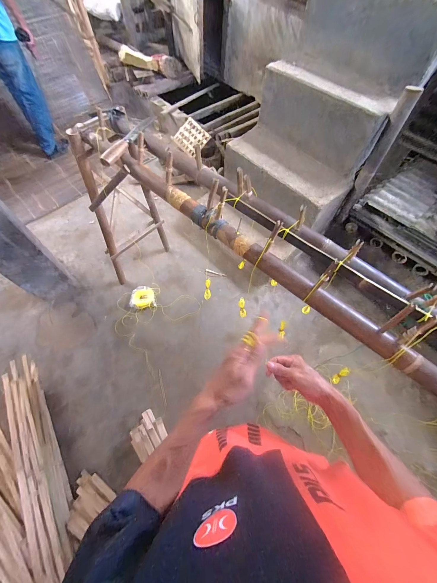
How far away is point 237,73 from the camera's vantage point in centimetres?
204.8

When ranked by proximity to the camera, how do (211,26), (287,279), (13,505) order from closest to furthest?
(287,279) → (13,505) → (211,26)

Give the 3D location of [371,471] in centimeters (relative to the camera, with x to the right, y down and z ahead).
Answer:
(22.8, 26.9, 35.0)

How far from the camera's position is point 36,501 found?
0.889 metres

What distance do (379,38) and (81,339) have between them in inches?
82.98

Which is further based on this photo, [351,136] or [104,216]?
[351,136]

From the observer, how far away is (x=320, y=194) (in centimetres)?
125.2

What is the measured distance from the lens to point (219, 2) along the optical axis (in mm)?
1710

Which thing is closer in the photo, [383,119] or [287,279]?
[287,279]

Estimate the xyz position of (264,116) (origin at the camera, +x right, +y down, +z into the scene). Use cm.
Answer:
(27.7, -106.4, 142.7)

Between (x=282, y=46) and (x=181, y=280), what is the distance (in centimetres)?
185.0

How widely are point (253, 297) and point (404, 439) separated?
1.029 metres

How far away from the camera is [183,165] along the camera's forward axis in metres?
0.711

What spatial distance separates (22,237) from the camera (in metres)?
1.109

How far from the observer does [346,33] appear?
1.136 meters

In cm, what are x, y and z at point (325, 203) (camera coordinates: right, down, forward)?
(56.3, -46.6, 123.9)

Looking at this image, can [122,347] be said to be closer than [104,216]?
No

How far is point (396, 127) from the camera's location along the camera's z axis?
1.042 meters

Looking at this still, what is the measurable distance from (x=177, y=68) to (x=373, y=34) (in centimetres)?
172.2

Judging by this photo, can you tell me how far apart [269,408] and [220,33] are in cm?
274.2

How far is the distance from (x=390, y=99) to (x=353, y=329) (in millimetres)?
1316

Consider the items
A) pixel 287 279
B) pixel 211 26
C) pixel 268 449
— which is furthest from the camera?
pixel 211 26

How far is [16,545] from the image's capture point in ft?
2.680
